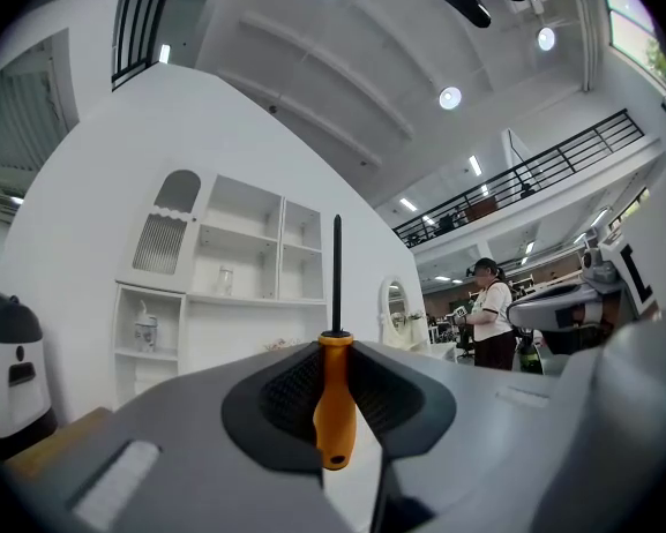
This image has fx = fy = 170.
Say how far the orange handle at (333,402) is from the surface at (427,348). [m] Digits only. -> 1.96
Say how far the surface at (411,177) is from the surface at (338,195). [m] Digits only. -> 4.65
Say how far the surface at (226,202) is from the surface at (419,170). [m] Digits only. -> 5.72
